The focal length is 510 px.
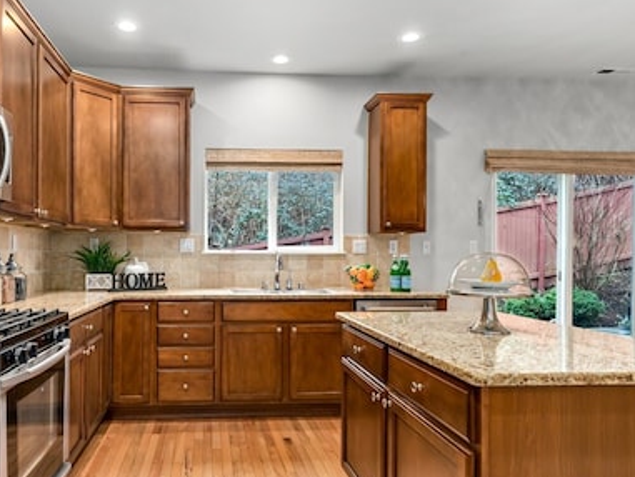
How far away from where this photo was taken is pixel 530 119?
4865 mm

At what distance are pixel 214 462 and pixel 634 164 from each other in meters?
4.44

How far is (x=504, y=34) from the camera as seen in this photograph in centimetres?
386

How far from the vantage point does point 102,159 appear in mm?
3597

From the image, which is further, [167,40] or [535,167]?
[535,167]

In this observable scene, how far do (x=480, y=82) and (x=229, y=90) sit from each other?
2.21m

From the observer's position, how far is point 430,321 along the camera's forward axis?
7.68 feet

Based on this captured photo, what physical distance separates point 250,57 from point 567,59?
2.49 meters

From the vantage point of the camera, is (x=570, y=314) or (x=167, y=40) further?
(x=570, y=314)

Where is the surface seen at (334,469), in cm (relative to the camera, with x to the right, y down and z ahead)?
(8, 127, 281)

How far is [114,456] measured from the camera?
9.21 ft

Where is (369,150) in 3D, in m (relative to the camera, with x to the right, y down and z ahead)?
(0.41, -0.74, 4.49)

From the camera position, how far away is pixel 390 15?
11.4 feet

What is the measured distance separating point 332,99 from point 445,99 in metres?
1.01

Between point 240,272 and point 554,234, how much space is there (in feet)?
9.44

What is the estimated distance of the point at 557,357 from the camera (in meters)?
1.57

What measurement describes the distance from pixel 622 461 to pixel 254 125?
11.7ft

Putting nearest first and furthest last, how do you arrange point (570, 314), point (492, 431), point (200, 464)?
point (492, 431) → point (200, 464) → point (570, 314)

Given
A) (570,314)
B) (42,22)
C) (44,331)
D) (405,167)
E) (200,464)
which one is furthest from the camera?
(570,314)

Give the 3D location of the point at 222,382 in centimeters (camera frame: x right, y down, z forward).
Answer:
(-69, 103, 356)

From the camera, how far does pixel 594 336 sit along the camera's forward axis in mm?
2044

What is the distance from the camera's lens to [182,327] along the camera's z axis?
3517 mm

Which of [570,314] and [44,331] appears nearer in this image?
[44,331]
